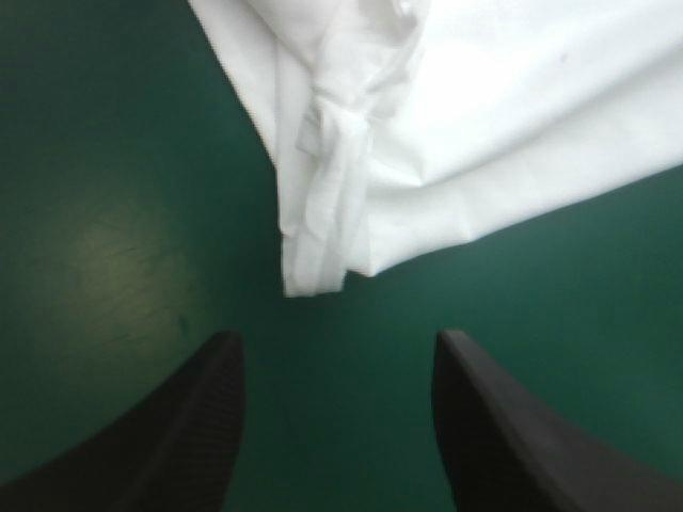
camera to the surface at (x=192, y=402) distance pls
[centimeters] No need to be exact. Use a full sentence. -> In this image, the depth of the surface at (x=192, y=402) is roughly 9 cm.
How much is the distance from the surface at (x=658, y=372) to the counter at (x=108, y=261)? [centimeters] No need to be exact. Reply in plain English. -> Straight-line distance, the surface at (x=658, y=372) to the counter at (x=108, y=261): 24 cm.
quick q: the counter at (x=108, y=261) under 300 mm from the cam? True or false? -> True.
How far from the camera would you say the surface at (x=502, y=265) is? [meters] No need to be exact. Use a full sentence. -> Relative to the camera, the surface at (x=502, y=265) sits at a depth of 0.22 m.
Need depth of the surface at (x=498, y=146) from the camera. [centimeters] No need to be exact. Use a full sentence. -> From the lens, the surface at (x=498, y=146) is about 20 cm away.
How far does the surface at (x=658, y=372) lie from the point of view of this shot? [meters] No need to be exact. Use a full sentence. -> Relative to the camera, the surface at (x=658, y=372) sits at a depth of 0.23 m.
